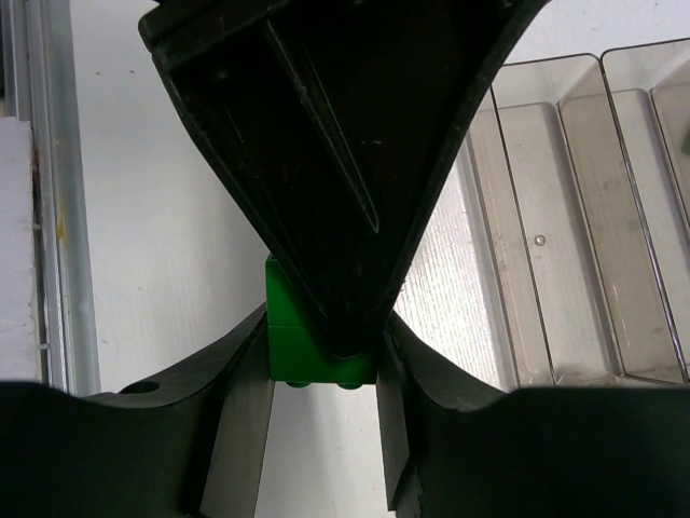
Point x=567, y=315: less than 60 centimetres from camera?
Answer:
Yes.
Point x=644, y=286 is how far from the camera?
Answer:
Its depth is about 28.0 centimetres.
Quick check: how far is point x=567, y=315 from point x=644, y=286?
Answer:
Somewhere around 5.4 centimetres.
